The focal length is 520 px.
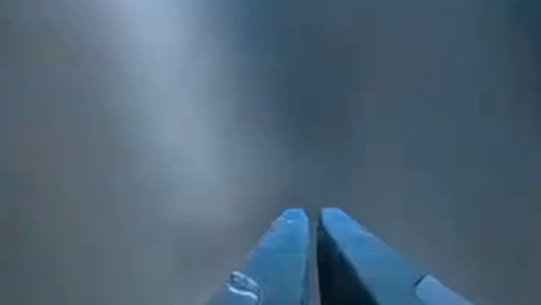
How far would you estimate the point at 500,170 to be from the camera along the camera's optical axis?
31.3 centimetres

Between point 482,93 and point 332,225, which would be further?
point 482,93

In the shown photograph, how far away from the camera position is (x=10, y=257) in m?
0.308

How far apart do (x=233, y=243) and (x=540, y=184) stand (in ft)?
0.620

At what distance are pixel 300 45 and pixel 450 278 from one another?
168 millimetres

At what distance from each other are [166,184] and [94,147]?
0.165 ft

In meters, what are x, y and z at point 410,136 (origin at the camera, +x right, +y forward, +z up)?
(0.086, 0.316, 0.010)

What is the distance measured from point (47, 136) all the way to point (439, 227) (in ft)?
0.804

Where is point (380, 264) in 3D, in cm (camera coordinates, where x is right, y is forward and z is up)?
(1.7, 7.7, -1.7)

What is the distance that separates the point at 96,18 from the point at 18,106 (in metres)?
0.073

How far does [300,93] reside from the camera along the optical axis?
0.320 metres

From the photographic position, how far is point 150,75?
1.059ft

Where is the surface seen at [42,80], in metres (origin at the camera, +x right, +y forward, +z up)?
(-0.143, 0.323, 0.045)

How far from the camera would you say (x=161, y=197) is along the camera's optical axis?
1.024 ft

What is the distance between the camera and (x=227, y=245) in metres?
0.308

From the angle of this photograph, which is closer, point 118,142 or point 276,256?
point 276,256

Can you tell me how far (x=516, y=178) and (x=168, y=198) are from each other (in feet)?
0.693

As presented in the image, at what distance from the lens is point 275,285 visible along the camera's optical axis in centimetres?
7.1

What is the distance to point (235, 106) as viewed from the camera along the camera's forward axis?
320 mm

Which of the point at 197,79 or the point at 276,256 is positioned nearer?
the point at 276,256

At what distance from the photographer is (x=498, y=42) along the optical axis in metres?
0.324
